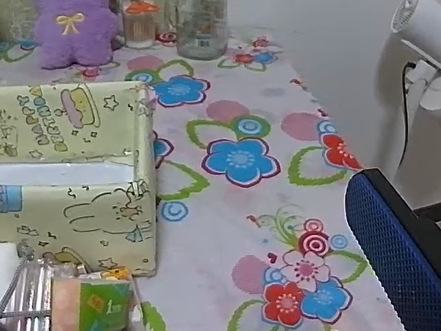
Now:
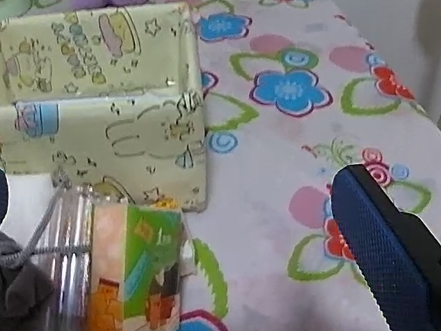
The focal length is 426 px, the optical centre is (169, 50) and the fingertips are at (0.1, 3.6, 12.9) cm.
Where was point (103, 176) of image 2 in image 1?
[62, 247]
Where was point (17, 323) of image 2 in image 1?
out of view
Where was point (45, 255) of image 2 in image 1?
[11, 318]
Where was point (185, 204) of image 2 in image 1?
[136, 271]
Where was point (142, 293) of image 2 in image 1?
out of view
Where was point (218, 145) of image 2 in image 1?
[169, 213]
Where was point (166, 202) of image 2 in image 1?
[118, 270]
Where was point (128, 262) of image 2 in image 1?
[82, 328]
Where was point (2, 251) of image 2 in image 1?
out of view
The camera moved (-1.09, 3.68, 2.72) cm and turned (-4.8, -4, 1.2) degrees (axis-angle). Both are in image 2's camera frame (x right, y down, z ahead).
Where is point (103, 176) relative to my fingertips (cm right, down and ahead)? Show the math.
Match in image 1: (62, 247)
Lens distortion: too large to triangulate
Estimated depth ≈ 25.9 cm
Right of the camera ≈ -4.1 cm
Down from the camera ≈ 7.9 cm
From the fingertips = (right, down, depth) - fingertips = (-4.1, 7.9, 25.9) - (0.1, 3.6, 12.9) = (-4.2, 4.3, 13.0) cm
Would the fingertips close on that exact spot? no
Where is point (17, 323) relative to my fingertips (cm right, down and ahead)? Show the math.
Match in image 1: out of view, so can't triangulate
Estimated depth ≈ 17.6 cm
Right of the camera ≈ -7.8 cm
Down from the camera ≈ 14.1 cm
From the fingertips = (right, down, depth) - fingertips = (-7.8, 14.1, 17.6) - (0.1, 3.6, 12.9) = (-7.9, 10.5, 4.7) cm
Would the fingertips close on that exact spot? no
